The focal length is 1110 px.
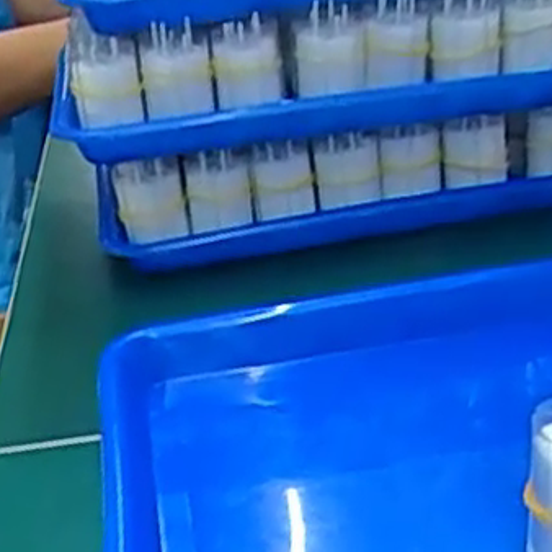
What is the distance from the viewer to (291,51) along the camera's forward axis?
0.673 metres

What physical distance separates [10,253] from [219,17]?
57.5 centimetres

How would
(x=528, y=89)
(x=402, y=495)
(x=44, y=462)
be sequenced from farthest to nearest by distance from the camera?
(x=528, y=89) > (x=402, y=495) > (x=44, y=462)

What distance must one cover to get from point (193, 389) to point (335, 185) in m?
0.188

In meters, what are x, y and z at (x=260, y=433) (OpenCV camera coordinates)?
(-0.008, 0.083, 0.582)

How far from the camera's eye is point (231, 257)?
688mm

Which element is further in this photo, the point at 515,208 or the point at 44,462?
the point at 515,208

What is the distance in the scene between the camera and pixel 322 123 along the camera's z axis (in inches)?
25.96

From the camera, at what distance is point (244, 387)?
1.885ft

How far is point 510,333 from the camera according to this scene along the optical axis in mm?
578

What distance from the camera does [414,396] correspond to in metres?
0.581

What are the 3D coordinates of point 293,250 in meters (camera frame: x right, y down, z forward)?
(0.010, -0.016, 0.691)

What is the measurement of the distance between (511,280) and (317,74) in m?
0.195

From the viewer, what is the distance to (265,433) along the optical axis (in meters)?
0.582

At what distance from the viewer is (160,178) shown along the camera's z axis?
2.224ft

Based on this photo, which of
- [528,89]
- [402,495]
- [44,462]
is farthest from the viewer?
[528,89]

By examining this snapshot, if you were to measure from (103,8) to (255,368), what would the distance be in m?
0.232

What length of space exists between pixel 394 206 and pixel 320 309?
14.6 cm

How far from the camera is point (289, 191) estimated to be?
0.680 meters

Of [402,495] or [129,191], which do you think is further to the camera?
[129,191]

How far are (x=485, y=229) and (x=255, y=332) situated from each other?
0.671 ft

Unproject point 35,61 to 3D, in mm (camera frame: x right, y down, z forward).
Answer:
(-229, -204, 1049)

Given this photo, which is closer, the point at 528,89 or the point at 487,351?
the point at 487,351
